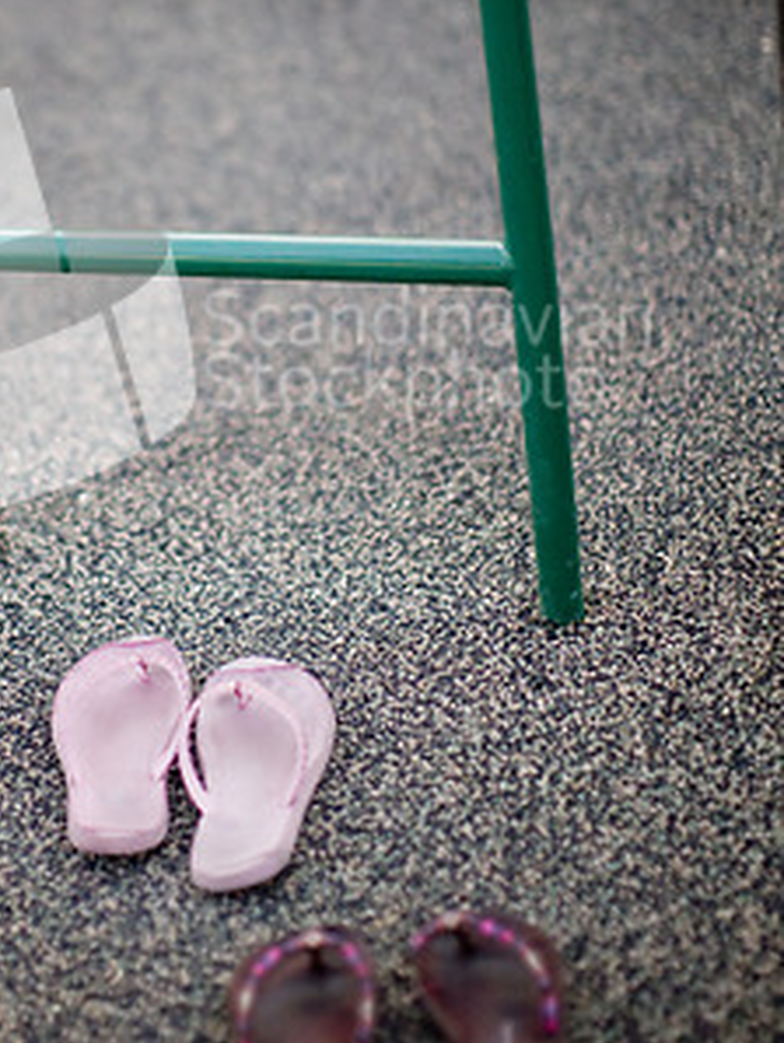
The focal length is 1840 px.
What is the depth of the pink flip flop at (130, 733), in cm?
120.6
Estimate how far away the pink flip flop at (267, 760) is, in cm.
116.5
